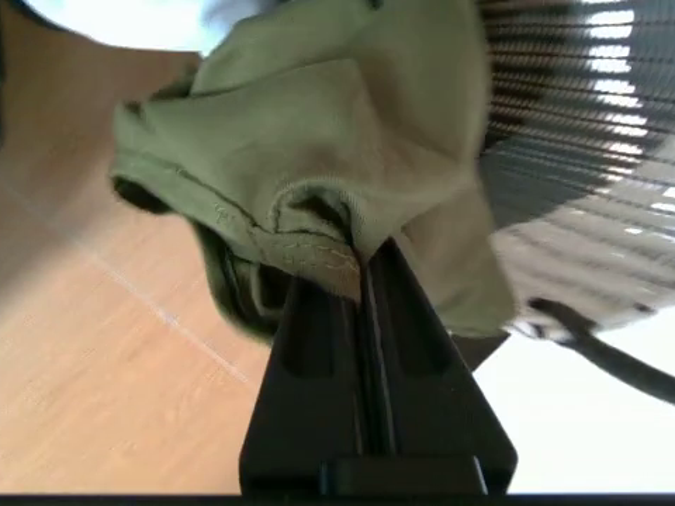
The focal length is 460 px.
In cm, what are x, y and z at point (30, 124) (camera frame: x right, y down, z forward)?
(-33.9, -14.2, 47.6)

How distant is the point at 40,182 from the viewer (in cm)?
50.2

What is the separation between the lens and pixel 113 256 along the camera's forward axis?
571mm

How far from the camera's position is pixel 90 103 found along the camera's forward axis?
486 mm

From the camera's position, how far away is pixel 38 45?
17.84 inches

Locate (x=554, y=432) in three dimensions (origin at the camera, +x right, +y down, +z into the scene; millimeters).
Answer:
(320, 265, 680)

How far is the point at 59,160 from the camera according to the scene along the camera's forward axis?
0.501 m

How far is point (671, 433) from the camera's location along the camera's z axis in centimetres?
59.5

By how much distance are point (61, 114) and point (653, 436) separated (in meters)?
0.828

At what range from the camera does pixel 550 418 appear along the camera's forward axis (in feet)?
2.275

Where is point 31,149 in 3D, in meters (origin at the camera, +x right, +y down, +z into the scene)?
(-0.346, -0.117, 0.488)

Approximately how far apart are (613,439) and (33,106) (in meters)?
0.835

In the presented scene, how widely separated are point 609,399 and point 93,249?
2.419ft

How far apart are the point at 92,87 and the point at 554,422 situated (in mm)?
765

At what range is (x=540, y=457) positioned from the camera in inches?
26.49

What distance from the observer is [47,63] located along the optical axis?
45.9 centimetres

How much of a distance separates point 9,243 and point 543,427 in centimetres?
77.8
